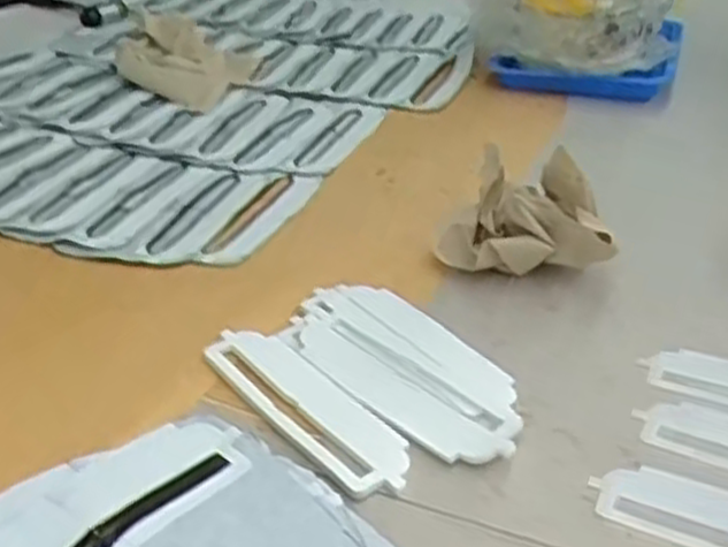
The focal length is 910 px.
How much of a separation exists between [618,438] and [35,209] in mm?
532

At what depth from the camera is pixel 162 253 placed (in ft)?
2.44

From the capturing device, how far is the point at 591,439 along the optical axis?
54.2cm

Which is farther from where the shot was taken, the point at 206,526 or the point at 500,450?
the point at 500,450

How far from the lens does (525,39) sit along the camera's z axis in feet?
3.27

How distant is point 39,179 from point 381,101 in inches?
14.90

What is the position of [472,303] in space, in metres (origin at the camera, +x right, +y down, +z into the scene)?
(0.081, 0.022, 0.674)

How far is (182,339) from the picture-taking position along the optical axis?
0.65 meters

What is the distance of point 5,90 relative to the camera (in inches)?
40.29

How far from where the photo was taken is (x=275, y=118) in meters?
0.98

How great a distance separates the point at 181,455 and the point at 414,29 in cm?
92.0

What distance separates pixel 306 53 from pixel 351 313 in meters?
0.58

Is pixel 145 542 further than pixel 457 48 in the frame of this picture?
No

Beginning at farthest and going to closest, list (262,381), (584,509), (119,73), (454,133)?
1. (119,73)
2. (454,133)
3. (262,381)
4. (584,509)

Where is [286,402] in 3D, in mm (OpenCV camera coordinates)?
(-49, 82, 579)

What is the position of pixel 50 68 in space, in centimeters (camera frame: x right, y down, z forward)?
(-37.9, -24.7, 110.1)

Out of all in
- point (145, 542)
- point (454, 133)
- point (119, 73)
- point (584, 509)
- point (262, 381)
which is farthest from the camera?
point (119, 73)

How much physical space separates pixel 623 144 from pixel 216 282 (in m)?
0.54

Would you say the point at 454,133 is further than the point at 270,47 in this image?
No

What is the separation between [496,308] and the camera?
0.67m

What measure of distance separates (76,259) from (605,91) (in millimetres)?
577

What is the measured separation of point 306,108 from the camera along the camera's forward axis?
39.22 inches

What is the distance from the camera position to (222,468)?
18.35 inches
